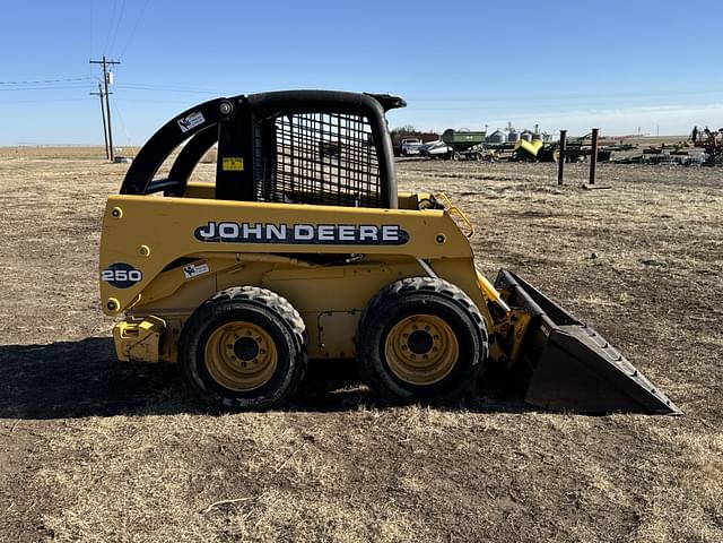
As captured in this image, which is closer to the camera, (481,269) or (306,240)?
(306,240)

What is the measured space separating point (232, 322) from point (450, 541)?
2.04 meters

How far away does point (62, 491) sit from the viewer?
3525 mm

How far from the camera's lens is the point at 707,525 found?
317 cm

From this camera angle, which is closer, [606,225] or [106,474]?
[106,474]

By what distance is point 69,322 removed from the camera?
688 centimetres

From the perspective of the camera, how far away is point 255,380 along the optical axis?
454 centimetres

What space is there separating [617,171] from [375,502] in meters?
29.0

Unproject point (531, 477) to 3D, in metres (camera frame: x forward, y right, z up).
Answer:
(3.66, 0.93, -1.13)

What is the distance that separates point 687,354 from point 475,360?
7.77 feet

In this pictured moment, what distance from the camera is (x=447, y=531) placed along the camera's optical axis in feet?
10.4

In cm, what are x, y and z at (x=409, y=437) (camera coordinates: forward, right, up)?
(413, 30, -102)

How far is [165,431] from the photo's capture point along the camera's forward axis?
13.9 feet

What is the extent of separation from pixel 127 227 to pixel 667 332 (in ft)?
16.2

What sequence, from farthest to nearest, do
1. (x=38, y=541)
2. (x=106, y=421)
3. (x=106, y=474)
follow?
(x=106, y=421)
(x=106, y=474)
(x=38, y=541)

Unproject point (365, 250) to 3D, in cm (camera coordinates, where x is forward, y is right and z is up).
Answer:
(453, 3, 14)

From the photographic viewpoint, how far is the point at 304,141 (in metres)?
4.75

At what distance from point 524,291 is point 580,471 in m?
2.53

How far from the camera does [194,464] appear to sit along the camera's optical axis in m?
3.82

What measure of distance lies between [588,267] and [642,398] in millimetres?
5102

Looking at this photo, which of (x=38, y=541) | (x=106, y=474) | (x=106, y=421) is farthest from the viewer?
(x=106, y=421)

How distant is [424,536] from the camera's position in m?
3.13

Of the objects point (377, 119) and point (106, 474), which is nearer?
point (106, 474)
